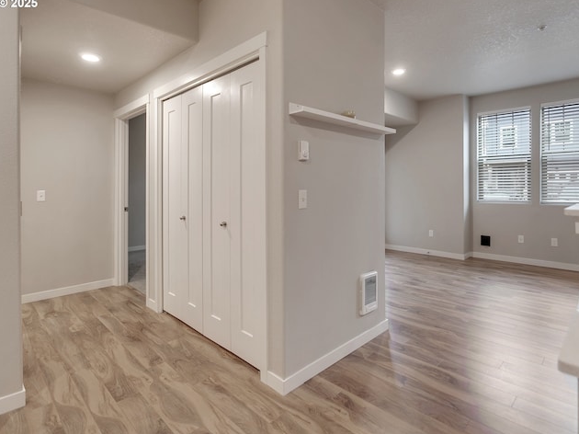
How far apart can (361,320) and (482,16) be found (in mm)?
2716

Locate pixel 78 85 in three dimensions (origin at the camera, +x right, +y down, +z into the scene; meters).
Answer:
(-2.34, -1.45, 3.71)

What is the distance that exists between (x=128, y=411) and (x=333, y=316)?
1.29 m

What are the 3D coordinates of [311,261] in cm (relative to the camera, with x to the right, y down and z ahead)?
(13, 28, 209)

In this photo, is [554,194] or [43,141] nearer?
[43,141]

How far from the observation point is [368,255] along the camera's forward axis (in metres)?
2.57

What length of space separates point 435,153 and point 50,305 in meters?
5.74

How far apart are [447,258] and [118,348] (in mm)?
4925

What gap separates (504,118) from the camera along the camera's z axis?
523 cm

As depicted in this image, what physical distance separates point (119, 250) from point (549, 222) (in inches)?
232

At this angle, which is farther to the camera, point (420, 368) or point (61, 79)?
point (61, 79)

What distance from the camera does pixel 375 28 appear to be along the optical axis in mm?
2582

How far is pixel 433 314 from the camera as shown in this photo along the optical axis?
10.2 ft

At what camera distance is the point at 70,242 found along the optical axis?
12.5 feet

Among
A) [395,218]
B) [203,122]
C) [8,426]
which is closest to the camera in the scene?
[8,426]

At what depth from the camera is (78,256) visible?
3.87 m

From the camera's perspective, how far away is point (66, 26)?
239 cm

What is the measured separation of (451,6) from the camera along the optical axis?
2.68 meters

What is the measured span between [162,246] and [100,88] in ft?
6.76

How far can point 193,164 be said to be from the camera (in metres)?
2.76

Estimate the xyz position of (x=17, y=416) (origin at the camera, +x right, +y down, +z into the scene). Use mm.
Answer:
(-1403, 1033, 1736)

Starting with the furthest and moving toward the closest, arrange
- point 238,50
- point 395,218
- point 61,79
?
1. point 395,218
2. point 61,79
3. point 238,50

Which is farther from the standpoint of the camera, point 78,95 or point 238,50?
point 78,95
